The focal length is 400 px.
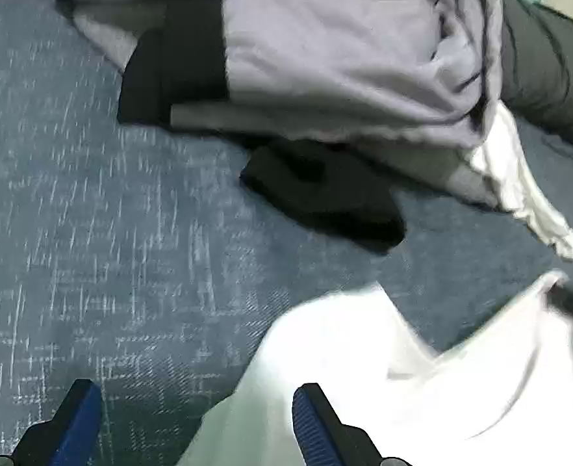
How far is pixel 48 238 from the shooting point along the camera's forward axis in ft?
0.56

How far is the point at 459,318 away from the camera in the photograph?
265 mm

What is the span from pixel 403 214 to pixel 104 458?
266 millimetres

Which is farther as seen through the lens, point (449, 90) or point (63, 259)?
point (449, 90)

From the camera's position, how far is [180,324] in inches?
6.90

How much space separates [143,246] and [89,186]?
0.162 ft

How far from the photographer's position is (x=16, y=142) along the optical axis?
19.7 centimetres

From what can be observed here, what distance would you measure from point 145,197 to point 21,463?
6.60 inches

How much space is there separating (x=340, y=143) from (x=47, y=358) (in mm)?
215

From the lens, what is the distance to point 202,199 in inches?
9.03

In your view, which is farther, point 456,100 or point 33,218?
point 456,100

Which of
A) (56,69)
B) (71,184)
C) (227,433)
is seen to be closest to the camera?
(227,433)

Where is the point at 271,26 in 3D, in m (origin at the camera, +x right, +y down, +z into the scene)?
(-0.003, -0.124, 0.218)

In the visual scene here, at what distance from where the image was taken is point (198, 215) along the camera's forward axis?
0.724 ft

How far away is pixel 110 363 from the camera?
149mm

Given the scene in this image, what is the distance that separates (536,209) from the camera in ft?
1.36

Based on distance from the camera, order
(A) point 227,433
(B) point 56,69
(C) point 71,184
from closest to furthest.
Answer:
(A) point 227,433 → (C) point 71,184 → (B) point 56,69

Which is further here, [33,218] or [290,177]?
[290,177]

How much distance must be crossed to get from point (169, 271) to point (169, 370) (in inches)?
2.02

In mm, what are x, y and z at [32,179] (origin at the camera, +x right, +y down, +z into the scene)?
(-136, -34, 186)

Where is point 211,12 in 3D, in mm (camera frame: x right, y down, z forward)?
(-38, -136, 217)

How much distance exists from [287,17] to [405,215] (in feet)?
0.56

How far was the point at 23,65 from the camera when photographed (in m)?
0.24
